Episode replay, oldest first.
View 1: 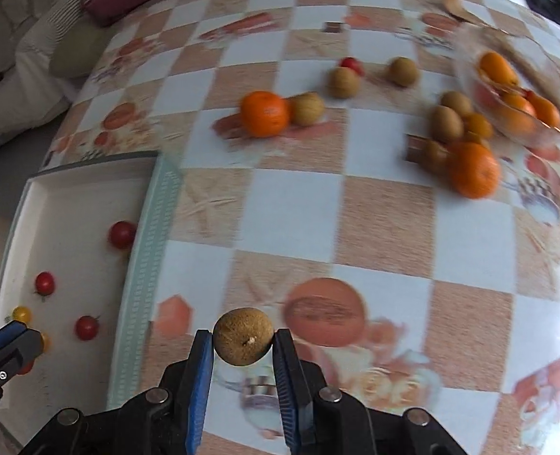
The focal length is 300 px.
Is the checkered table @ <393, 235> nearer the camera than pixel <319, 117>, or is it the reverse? the checkered table @ <393, 235>
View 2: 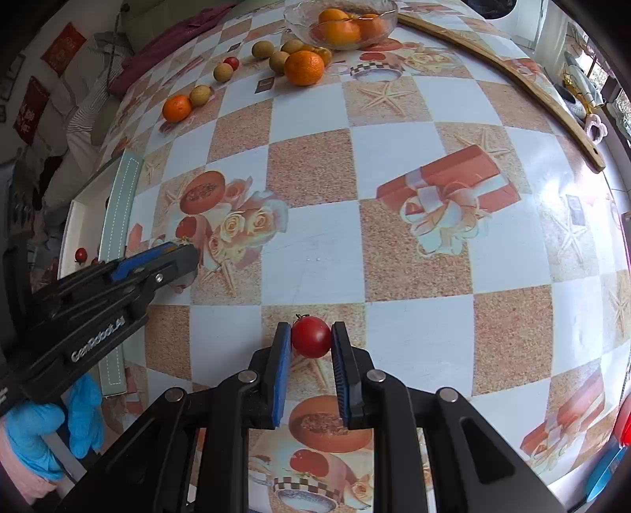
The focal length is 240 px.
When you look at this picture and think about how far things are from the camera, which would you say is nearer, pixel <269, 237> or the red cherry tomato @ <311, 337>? the red cherry tomato @ <311, 337>
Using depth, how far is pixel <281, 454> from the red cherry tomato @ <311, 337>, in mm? 98 mm
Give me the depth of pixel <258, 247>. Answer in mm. 163 mm
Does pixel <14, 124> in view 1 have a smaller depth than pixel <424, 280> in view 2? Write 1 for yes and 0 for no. 0
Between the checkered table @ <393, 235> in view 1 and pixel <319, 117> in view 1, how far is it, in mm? 102 mm
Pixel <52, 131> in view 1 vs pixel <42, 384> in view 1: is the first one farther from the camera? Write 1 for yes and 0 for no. 1
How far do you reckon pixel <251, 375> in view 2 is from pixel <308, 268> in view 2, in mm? 85 mm
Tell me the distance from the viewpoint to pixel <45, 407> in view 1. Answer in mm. 179 mm
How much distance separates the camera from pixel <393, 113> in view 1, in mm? 213 mm
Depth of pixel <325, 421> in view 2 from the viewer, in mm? 129 mm
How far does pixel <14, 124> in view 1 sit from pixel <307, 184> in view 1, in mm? 1829 mm
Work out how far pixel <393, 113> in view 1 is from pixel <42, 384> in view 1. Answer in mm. 402 mm
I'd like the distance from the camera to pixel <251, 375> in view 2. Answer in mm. 77 mm
